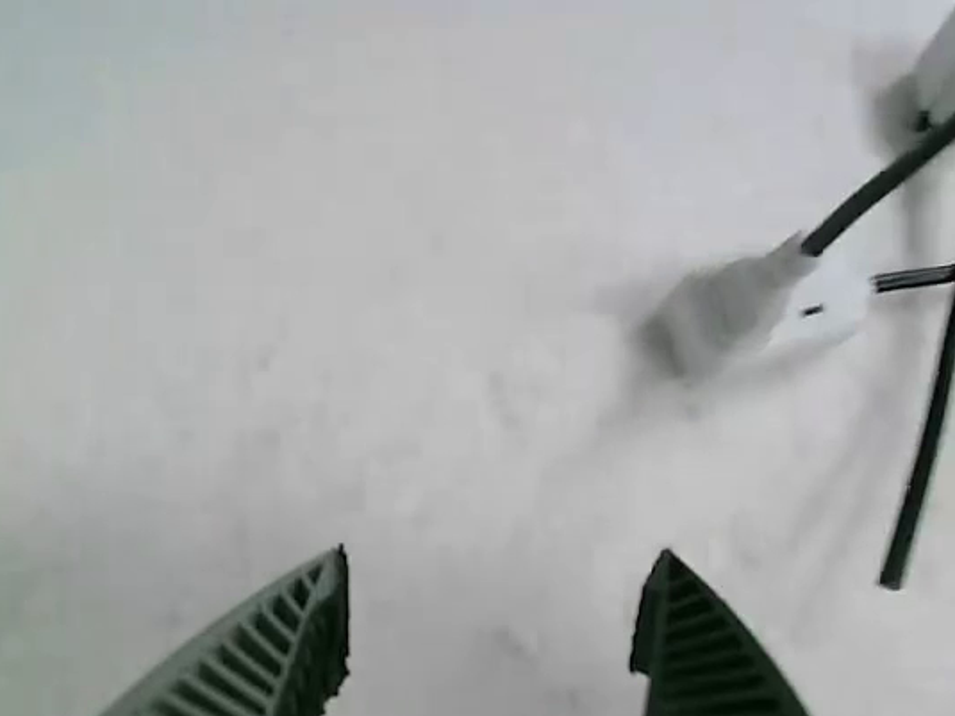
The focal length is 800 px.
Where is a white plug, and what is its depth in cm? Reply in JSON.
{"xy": [780, 302], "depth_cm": 20.7}
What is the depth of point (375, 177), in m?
0.263
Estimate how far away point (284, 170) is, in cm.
26.4
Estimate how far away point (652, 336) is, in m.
0.248
